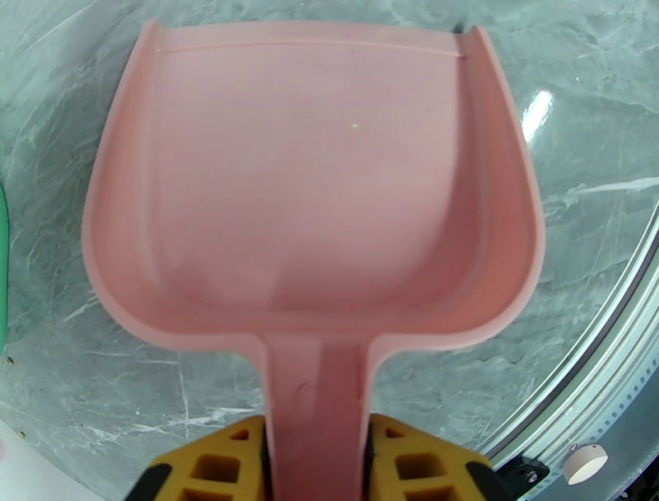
<question>Along the viewing direction, how far away is the dustpan @ [313, 190]? Measure in cm.</question>
<answer>12.0 cm</answer>
